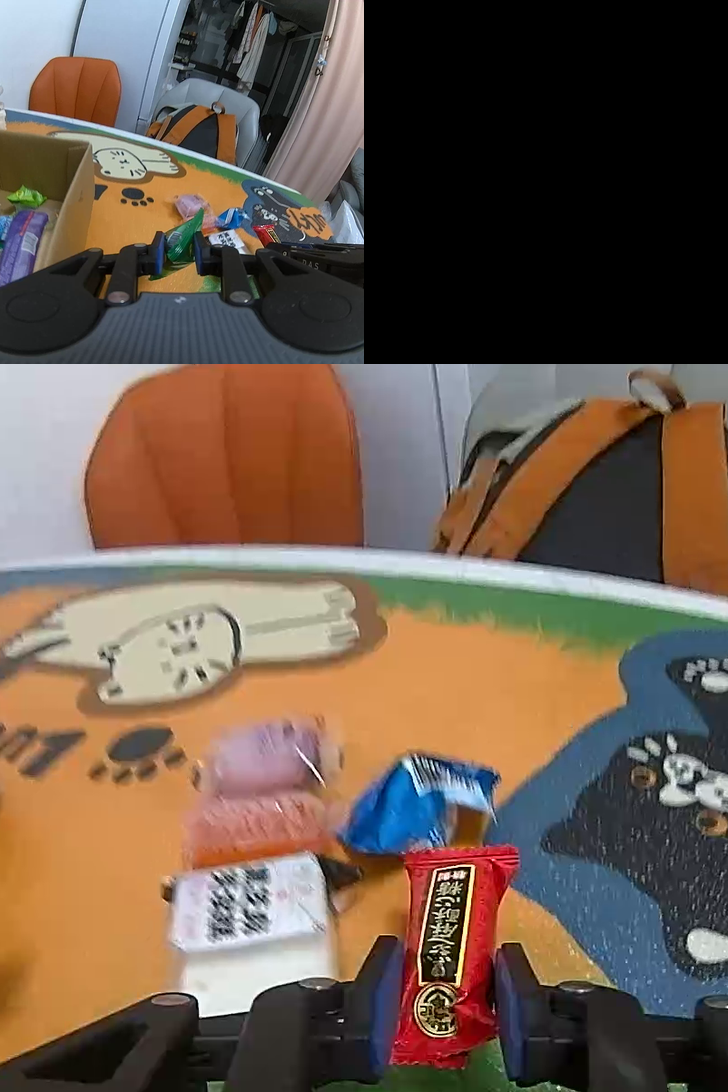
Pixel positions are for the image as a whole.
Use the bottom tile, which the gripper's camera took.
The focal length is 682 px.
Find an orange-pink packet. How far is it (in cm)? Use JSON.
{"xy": [256, 821], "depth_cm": 23.5}
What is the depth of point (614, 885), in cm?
22.5
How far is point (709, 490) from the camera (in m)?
0.562
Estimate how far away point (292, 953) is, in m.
0.190
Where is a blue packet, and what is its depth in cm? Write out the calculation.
Position in the image: (415, 807)
Endpoints: (352, 806), (493, 806)
Size in the image = 493 − 352 = 141 px
Physical size ≈ 4.8 cm
Distance = focal length × physical size ÷ size in the image = 682 × 4.8 ÷ 141 = 23.2 cm
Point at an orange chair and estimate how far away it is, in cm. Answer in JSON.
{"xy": [229, 457], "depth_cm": 98.5}
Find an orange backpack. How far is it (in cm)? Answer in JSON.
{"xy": [610, 475], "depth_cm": 62.1}
